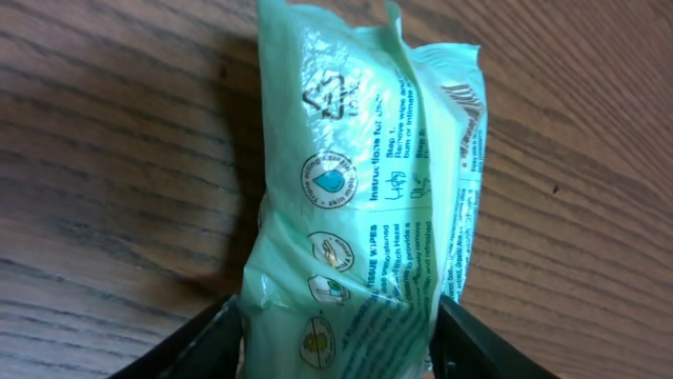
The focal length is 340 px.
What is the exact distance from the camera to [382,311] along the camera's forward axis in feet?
0.28

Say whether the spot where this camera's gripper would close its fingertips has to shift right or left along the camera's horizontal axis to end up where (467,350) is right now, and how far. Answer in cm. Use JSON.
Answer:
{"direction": "right", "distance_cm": 2.7}

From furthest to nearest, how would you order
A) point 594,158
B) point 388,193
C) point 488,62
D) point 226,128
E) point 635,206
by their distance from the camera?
point 635,206, point 594,158, point 488,62, point 226,128, point 388,193

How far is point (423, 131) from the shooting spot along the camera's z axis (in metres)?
0.08

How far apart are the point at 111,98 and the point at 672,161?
0.29 meters

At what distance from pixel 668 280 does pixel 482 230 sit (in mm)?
177

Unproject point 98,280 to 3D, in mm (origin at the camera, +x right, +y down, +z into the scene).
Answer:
(-67, 26, 96)

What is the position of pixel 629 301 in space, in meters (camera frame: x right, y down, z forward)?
(0.183, 0.071, 0.209)

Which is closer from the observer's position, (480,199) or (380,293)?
(380,293)

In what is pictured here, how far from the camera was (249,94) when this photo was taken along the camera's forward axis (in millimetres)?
106

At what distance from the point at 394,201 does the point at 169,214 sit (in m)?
0.07

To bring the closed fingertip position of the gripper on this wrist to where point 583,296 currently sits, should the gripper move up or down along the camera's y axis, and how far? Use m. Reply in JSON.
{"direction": "down", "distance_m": 0.026}

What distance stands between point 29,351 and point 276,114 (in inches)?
3.66

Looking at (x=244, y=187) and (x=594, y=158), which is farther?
(x=594, y=158)

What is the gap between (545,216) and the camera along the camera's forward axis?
0.17 m

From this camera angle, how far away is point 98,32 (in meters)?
0.09

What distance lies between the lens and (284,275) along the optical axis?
0.09m

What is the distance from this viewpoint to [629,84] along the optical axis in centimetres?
18.3

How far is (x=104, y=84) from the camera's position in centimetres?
9.1

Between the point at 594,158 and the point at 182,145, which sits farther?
the point at 594,158

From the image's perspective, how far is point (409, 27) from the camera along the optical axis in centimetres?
12.6

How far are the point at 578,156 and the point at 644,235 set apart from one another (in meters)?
0.09

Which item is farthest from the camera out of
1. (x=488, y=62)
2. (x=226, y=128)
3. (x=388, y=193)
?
(x=488, y=62)

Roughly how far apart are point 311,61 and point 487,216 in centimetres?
11.5

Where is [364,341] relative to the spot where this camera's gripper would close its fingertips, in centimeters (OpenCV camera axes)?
(0.8, 0.4, -0.9)

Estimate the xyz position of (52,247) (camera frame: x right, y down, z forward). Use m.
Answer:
(-0.076, 0.016, 0.091)

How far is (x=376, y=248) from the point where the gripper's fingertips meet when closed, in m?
0.03
